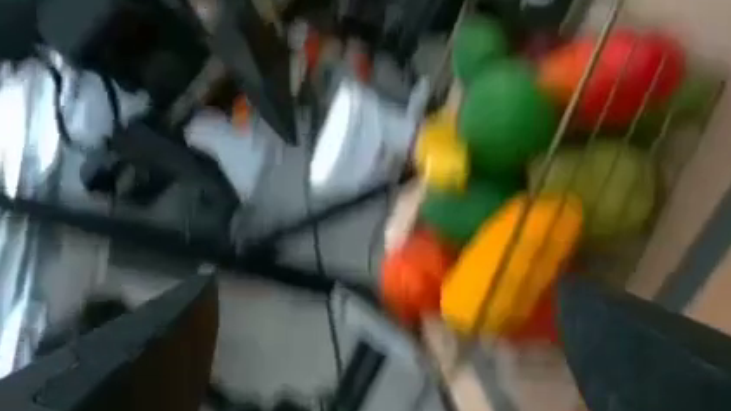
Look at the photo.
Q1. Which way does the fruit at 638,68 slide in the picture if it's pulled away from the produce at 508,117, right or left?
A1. Right.

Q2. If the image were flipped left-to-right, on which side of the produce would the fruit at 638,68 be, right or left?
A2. Left.

